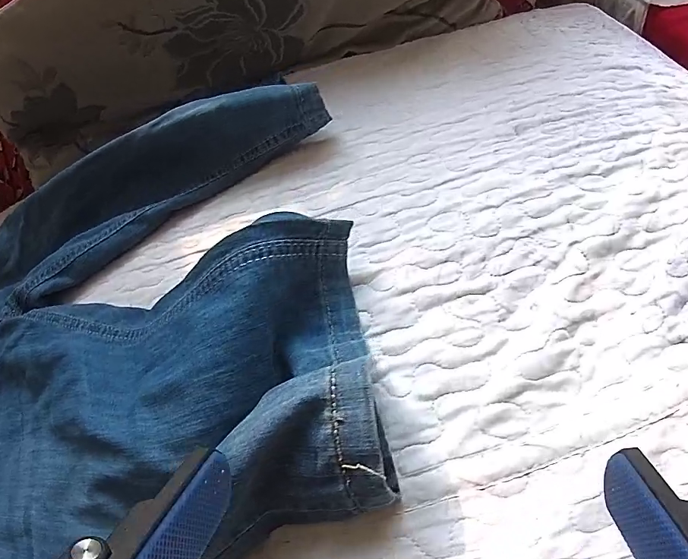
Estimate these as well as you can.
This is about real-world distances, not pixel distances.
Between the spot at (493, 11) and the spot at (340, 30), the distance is 181 mm.
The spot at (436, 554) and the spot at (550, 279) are 144 mm apart.
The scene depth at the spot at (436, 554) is 164 mm.
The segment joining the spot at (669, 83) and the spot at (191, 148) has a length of 398 mm.
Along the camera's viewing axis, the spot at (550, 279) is 222 mm out.
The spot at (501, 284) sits 230 mm from the camera.
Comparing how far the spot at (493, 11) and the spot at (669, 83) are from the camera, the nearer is the spot at (669, 83).
